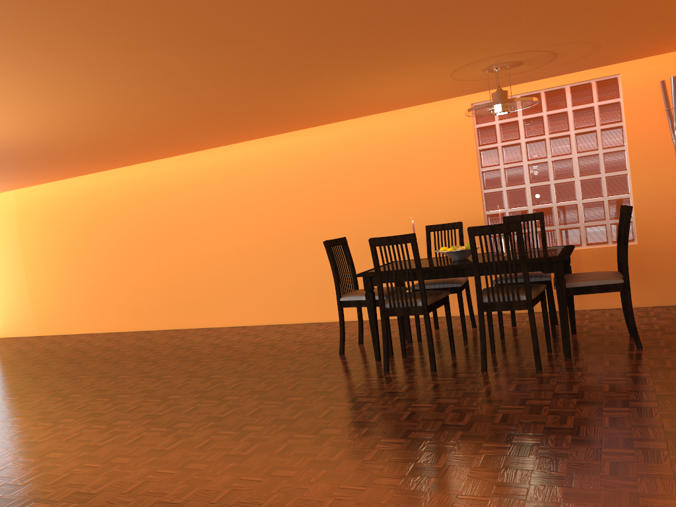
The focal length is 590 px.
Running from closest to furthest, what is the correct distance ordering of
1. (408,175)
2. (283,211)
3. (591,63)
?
1. (591,63)
2. (408,175)
3. (283,211)

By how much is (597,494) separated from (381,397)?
135 cm

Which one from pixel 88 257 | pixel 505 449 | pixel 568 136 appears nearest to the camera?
pixel 505 449

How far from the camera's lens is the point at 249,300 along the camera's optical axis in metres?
5.79

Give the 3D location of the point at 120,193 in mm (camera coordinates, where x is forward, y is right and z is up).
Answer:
(6349, -2359, 655)

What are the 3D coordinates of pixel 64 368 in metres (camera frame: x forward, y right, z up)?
(4.86, -2.27, -0.96)

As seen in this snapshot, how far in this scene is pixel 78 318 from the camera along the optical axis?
22.4ft

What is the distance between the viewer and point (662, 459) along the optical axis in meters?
1.95

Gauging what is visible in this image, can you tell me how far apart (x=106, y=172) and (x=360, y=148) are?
3002mm

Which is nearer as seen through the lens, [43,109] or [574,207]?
[43,109]

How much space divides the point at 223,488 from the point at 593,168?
357 cm

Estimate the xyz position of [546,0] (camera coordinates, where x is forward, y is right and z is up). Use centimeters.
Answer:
(241, 86, 104)

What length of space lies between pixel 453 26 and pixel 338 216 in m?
2.81

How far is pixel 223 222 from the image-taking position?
5.82m

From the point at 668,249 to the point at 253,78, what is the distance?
126 inches

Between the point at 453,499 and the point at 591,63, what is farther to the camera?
the point at 591,63

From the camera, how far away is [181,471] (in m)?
2.37

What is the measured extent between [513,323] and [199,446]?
8.22 feet

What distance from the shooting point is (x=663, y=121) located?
4159 mm

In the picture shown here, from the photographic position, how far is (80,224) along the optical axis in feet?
21.8

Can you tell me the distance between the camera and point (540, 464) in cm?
203

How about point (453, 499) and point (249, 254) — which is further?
point (249, 254)

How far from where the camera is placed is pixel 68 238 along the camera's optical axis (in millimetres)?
6746
